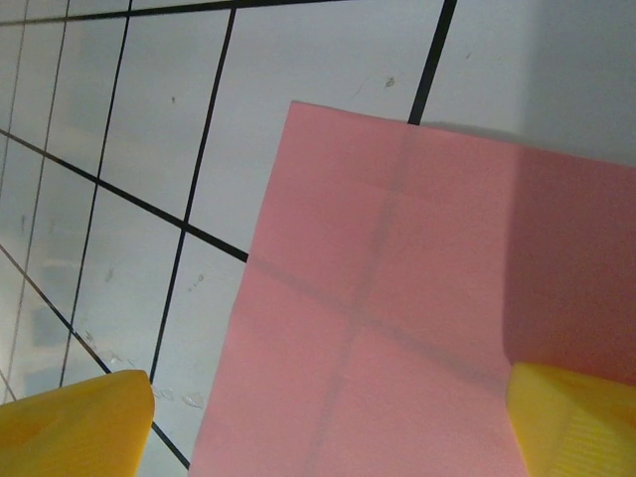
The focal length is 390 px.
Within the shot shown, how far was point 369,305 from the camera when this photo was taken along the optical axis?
12.2cm

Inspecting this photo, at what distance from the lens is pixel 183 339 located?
181 millimetres

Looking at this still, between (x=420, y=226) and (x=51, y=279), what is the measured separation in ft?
0.928

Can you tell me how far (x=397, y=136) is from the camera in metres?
0.118

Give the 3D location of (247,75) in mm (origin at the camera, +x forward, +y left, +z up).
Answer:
(161, 29, 69)

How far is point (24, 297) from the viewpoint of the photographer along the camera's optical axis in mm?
317

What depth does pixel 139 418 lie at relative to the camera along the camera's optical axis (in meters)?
0.089

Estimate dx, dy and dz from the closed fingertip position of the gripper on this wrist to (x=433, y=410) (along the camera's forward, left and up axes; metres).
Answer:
(0.015, -0.030, -0.012)

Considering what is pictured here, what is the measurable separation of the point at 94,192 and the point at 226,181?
5.02 inches

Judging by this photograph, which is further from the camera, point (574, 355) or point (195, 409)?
point (195, 409)

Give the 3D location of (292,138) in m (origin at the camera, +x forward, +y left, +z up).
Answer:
(0.144, 0.009, 0.038)

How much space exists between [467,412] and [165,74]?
0.659 ft

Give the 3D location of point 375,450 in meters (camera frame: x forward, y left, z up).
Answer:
(0.119, -0.017, -0.063)

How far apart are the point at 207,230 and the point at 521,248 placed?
0.412 ft

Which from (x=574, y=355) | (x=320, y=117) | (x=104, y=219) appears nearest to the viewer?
(x=574, y=355)

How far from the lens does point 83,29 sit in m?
0.265

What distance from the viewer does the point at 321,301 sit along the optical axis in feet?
0.437

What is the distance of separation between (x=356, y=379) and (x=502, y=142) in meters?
0.081

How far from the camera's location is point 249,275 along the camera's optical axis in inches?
6.10

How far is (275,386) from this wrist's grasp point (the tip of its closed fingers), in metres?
0.057

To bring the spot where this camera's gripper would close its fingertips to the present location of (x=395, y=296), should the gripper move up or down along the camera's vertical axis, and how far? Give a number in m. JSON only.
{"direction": "up", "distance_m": 0.018}

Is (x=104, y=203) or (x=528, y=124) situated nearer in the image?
(x=528, y=124)

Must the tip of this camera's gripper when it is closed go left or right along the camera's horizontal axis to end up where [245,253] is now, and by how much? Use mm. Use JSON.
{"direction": "left", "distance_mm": 31}

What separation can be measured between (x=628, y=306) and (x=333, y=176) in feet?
0.283

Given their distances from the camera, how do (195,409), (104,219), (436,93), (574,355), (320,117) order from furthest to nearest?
(104,219)
(195,409)
(320,117)
(436,93)
(574,355)

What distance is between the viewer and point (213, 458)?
164 millimetres
